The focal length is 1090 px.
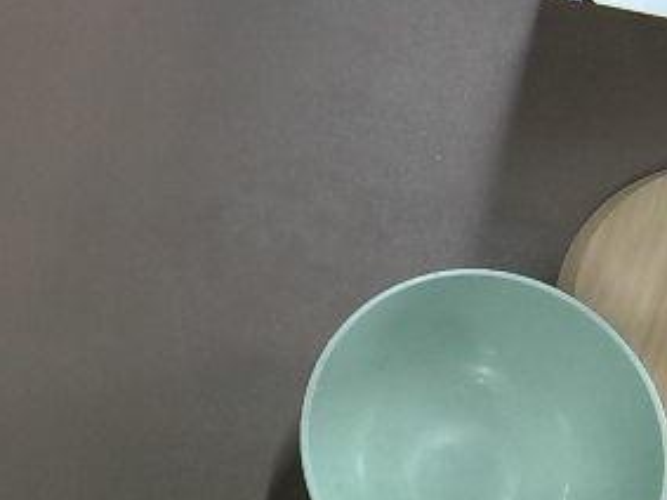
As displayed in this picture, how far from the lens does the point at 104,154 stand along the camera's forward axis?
0.494 metres

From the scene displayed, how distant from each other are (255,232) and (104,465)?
12.3cm

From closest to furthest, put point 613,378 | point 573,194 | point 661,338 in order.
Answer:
point 613,378 < point 661,338 < point 573,194

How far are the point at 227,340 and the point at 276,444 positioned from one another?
0.050 metres

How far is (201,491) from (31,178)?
0.162 metres

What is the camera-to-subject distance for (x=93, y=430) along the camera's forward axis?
450 millimetres

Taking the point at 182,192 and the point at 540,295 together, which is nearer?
the point at 540,295

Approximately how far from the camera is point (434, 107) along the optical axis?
51.6 centimetres

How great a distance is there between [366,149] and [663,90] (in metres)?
0.140

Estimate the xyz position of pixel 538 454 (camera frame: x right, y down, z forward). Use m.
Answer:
(0.081, 0.082, 0.449)

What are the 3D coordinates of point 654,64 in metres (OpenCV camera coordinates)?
(0.146, -0.085, 0.533)

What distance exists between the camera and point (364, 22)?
1.735 ft

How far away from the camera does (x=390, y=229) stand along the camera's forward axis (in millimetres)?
494

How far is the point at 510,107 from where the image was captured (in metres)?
0.519

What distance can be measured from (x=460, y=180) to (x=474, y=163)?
0.011 m

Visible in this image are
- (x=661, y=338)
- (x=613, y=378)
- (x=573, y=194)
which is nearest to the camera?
(x=613, y=378)

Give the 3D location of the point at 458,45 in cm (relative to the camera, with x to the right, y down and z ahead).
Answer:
(5.7, -9.5, 52.8)

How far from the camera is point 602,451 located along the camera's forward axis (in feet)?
1.421

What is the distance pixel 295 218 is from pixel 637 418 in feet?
0.543

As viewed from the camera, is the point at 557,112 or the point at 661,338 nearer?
the point at 661,338

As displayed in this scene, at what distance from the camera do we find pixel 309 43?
0.522 meters

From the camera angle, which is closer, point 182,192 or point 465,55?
point 182,192

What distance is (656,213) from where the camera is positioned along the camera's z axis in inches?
19.46
